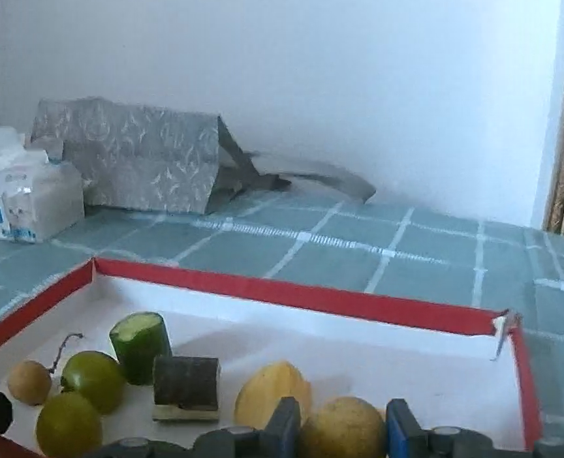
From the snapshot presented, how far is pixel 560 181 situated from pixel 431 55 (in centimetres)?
28.4

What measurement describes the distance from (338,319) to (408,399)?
0.262 ft

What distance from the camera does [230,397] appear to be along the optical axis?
0.27 m

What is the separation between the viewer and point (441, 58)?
714 millimetres

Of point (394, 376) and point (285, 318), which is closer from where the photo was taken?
point (394, 376)

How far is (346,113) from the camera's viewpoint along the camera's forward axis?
31.27 inches

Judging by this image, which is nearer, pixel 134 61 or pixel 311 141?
pixel 311 141

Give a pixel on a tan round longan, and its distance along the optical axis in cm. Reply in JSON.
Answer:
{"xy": [342, 442], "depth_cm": 11.7}

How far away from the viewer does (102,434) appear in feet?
0.71

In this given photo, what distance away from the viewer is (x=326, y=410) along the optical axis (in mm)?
125

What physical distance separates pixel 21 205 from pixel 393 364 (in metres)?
0.42

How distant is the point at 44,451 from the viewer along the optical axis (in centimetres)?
19.6

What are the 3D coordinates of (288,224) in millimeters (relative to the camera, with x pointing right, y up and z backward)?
(8, 5, -550)

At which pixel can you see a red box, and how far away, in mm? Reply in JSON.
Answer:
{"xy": [291, 292], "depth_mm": 336}

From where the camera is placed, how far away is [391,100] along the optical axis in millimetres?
762

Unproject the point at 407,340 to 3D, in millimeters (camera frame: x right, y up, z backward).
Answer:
(83, -74, -311)

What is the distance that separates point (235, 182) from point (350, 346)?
0.37 m

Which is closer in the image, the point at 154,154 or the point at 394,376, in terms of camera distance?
the point at 394,376

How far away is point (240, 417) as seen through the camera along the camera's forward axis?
23.6 cm
